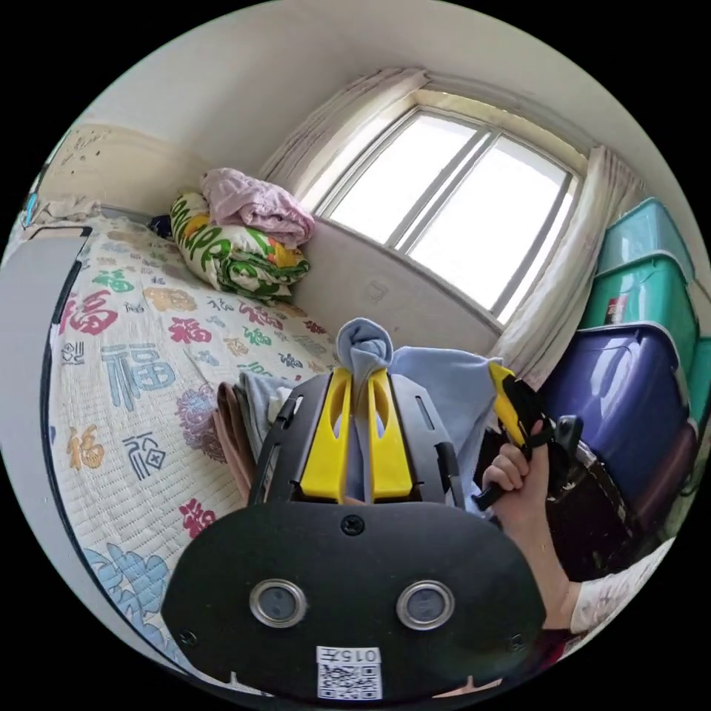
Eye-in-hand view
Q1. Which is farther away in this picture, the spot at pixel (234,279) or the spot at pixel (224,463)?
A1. spot at pixel (234,279)

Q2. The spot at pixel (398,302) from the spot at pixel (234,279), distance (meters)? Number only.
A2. 1.21

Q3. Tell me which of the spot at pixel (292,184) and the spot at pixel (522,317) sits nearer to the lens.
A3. spot at pixel (522,317)

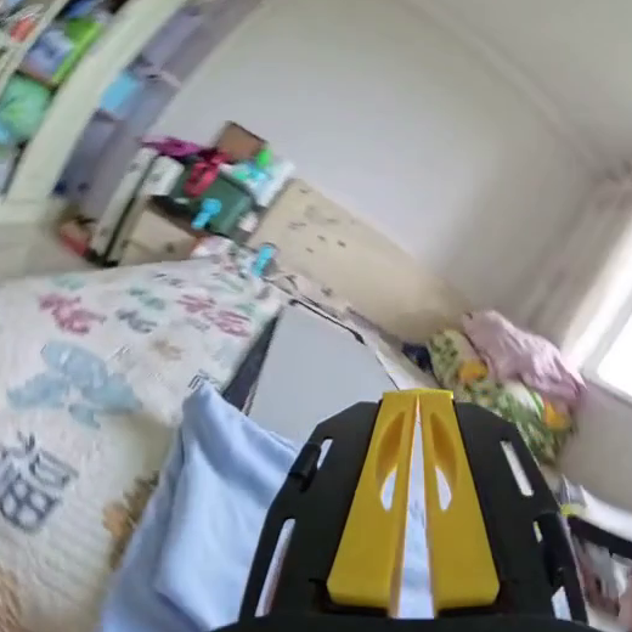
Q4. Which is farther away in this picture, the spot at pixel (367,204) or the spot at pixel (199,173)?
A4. spot at pixel (367,204)

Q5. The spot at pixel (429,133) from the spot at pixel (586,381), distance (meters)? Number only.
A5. 3.19

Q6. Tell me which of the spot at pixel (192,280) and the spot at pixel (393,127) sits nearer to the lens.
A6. spot at pixel (192,280)

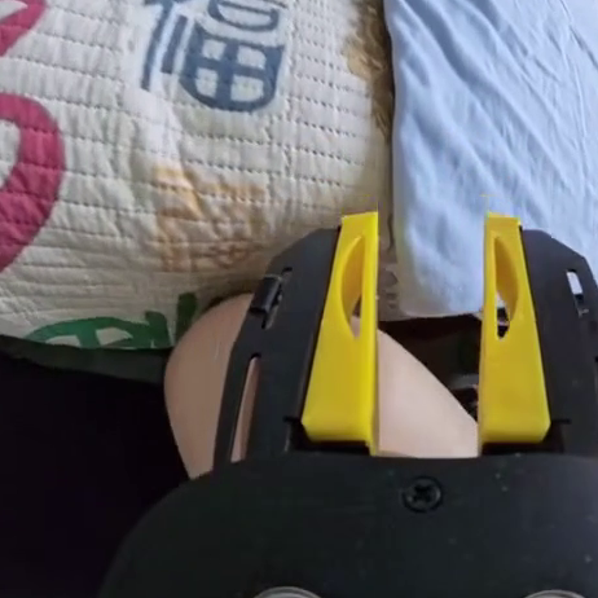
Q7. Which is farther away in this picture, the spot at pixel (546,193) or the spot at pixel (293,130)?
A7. spot at pixel (546,193)

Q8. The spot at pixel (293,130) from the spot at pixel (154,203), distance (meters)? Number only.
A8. 0.12

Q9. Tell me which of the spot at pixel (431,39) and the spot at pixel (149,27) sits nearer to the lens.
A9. spot at pixel (149,27)

